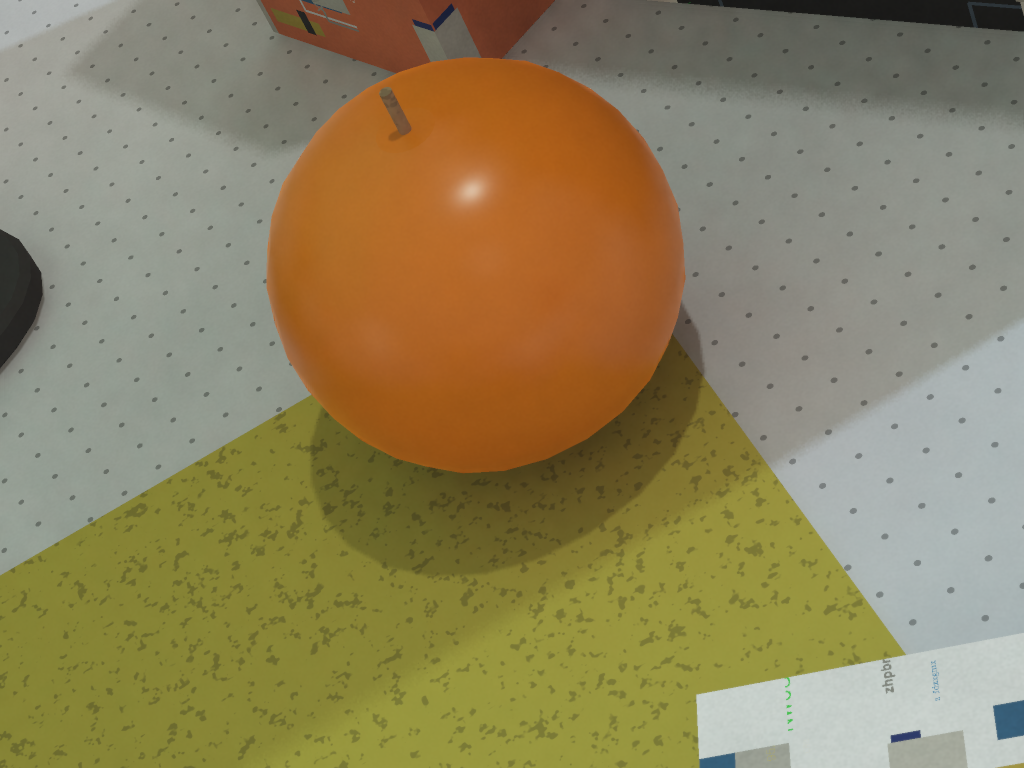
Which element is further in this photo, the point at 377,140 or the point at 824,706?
the point at 377,140

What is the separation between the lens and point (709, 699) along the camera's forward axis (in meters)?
0.43

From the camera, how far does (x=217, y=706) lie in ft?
1.63

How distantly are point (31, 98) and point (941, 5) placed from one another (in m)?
0.25

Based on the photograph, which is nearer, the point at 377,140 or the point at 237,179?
the point at 377,140

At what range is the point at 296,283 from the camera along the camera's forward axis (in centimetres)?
47.2

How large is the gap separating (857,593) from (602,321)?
6.9 centimetres

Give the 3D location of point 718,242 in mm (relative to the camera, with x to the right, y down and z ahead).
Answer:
(44, -30, 533)

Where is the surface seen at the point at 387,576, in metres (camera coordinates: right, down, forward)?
(-0.025, 0.039, 0.502)

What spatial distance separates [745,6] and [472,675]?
18.5 cm

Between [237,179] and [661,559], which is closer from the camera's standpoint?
[661,559]

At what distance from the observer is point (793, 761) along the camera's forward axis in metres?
0.41

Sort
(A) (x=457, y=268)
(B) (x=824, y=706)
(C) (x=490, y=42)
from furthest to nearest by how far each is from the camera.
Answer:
(C) (x=490, y=42) → (A) (x=457, y=268) → (B) (x=824, y=706)

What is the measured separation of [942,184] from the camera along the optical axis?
52.1cm

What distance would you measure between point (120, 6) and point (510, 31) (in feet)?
0.42

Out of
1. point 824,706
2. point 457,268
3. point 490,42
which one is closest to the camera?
point 824,706

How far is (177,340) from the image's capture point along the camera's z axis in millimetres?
572

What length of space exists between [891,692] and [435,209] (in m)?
0.12

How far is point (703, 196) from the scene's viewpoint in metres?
0.54

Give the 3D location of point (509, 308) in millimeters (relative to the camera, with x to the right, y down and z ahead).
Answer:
(0, -14, 456)

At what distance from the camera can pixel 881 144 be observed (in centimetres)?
53.5

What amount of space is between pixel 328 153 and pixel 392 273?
1.28 inches

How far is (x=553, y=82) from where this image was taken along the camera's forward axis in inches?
18.87
